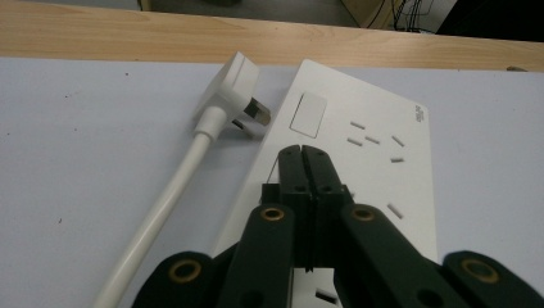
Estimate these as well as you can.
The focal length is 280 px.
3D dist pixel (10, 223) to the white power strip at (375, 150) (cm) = 16.1
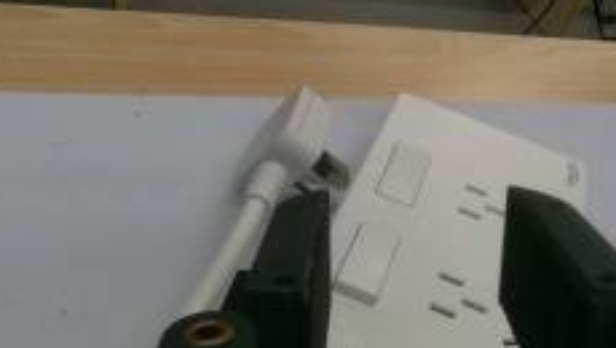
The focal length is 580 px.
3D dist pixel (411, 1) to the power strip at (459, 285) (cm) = 165.6
